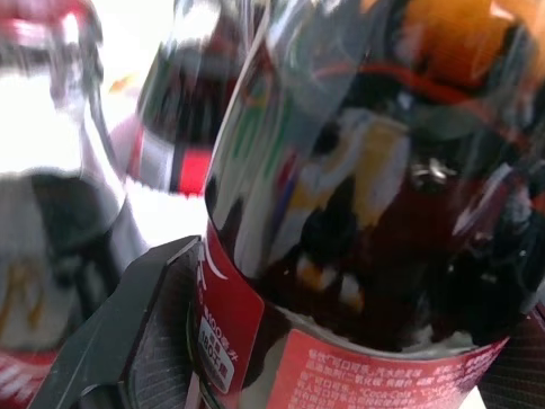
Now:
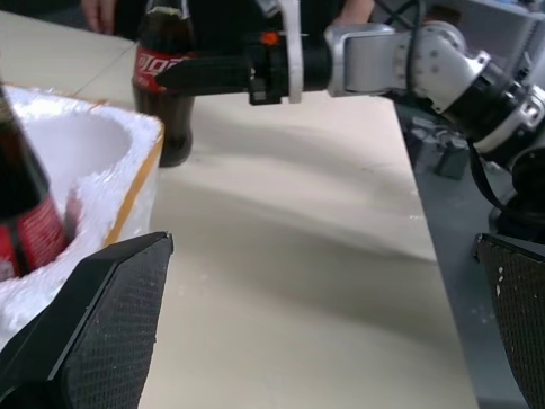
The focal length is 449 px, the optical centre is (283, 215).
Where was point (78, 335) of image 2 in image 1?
on the gripper
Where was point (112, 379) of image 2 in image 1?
on the gripper
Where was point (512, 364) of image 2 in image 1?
on the gripper
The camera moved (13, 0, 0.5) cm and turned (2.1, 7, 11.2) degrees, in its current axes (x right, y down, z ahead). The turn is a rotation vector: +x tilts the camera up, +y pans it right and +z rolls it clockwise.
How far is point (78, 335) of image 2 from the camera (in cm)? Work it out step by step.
Match in image 1: it moves with the camera, so can't triangulate
Depth ≈ 6.1 cm
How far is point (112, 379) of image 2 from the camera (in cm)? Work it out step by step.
Match in image 1: it moves with the camera, so can't triangulate
Depth ≈ 6.9 cm
